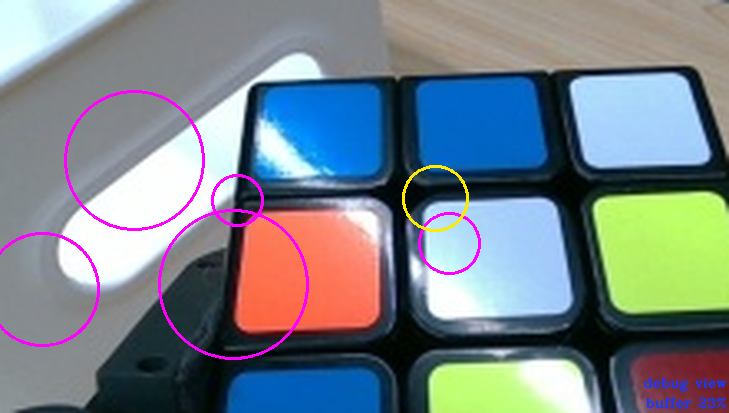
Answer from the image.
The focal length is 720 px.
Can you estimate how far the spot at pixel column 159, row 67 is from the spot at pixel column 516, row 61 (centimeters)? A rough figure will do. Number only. 23
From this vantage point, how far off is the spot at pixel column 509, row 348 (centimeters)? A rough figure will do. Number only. 7
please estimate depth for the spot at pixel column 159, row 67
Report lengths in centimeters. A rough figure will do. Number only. 16
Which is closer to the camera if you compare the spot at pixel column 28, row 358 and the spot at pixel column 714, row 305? spot at pixel column 714, row 305
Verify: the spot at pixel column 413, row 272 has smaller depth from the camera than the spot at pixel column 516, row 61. yep
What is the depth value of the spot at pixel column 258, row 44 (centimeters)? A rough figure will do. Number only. 18
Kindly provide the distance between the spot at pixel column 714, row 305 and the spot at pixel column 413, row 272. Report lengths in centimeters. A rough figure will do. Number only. 3
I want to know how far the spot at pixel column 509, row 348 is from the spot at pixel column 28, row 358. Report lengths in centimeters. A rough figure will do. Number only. 14
